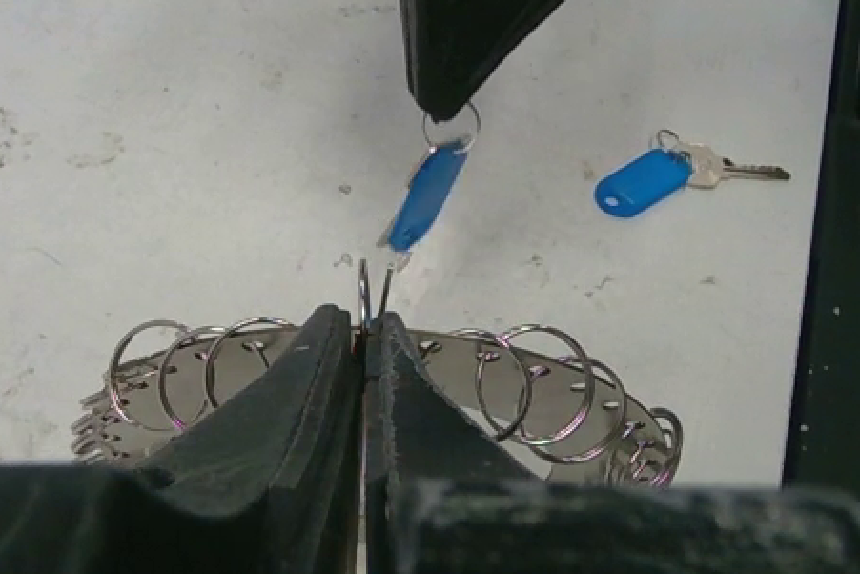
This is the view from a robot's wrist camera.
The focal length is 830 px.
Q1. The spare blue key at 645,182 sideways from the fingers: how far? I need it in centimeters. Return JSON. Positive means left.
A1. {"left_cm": -11.5}

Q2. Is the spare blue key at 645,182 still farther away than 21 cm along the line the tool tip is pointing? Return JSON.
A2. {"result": false}

